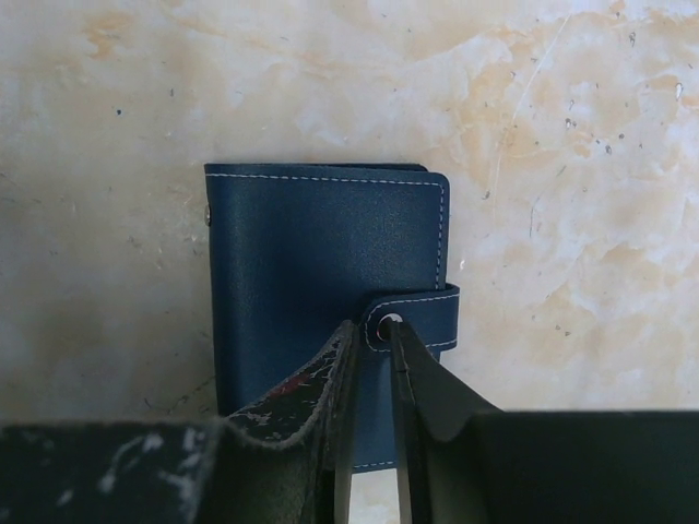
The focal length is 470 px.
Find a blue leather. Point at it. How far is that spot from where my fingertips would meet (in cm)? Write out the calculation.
Where the fingertips would meet: at (376, 330), depth ≈ 14.9 cm
Blue leather: at (329, 231), depth ≈ 15.0 cm
Ahead = object depth - fingertip depth = 15.0 - 14.9 = 0.1 cm
Right of the fingertips ≈ -1.5 cm
Down from the fingertips ≈ -3.1 cm
Distance = √(ahead² + right² + down²) = √(0.1² + (-1.5)² + (-3.1)²) = 3.4 cm
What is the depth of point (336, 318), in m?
0.156
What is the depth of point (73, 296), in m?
0.148
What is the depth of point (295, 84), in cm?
15.4
